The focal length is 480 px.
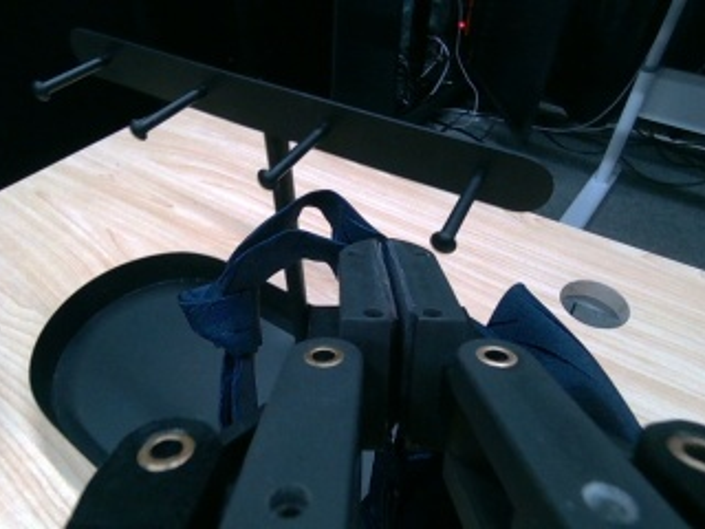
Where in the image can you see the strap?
(241, 298)

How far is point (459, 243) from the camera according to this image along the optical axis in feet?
1.377

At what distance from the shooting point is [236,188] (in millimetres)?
487

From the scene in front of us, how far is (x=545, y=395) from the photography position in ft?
0.205

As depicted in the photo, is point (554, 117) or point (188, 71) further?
point (554, 117)

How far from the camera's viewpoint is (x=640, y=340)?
1.124 feet

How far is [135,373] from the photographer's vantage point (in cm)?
32.5

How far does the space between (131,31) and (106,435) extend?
1.143 m

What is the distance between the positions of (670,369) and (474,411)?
1.084 ft

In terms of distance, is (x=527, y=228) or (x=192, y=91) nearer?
(x=192, y=91)

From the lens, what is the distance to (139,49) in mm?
223

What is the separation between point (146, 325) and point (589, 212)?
4.488 ft

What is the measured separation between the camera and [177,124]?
23.01 inches

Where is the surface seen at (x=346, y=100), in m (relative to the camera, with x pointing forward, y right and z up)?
(1.575, -0.018, 0.541)

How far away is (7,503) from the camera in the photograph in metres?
0.265

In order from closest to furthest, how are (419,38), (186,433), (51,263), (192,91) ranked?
(186,433)
(192,91)
(51,263)
(419,38)

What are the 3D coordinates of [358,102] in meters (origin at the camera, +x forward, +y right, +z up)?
(1.576, 0.018, 0.533)

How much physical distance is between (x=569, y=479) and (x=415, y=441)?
0.036m
